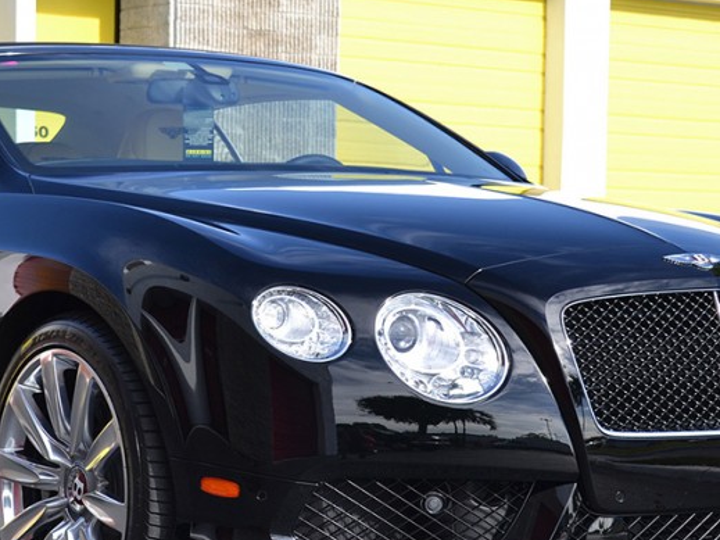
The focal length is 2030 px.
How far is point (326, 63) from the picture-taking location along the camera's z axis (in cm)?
1863

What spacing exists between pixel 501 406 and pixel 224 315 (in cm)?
58

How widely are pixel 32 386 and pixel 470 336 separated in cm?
106

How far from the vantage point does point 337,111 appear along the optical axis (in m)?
5.95

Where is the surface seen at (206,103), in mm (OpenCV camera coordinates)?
(-422, -456, 5550)

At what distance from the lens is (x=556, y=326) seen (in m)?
4.13

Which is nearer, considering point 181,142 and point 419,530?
point 419,530

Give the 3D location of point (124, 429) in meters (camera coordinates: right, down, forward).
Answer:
(-0.50, 0.34, 4.25)

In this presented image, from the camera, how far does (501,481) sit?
161 inches

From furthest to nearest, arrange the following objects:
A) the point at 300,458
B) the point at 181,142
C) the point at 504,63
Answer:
the point at 504,63 → the point at 181,142 → the point at 300,458

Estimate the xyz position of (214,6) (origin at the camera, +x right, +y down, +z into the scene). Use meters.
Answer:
(-1.28, -2.31, 17.81)

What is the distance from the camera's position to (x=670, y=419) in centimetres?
422

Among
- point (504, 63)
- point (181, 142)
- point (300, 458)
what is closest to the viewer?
point (300, 458)

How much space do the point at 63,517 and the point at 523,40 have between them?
641 inches

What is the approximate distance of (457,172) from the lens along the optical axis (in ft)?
18.9

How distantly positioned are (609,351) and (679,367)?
169 millimetres

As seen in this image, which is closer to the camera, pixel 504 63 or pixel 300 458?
pixel 300 458

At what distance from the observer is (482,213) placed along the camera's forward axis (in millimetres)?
4635

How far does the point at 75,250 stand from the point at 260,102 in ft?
4.36

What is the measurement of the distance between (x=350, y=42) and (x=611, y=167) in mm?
3613

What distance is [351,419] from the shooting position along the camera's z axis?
4.00 metres

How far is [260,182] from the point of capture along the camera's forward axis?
4892 millimetres

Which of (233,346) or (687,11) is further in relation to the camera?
(687,11)
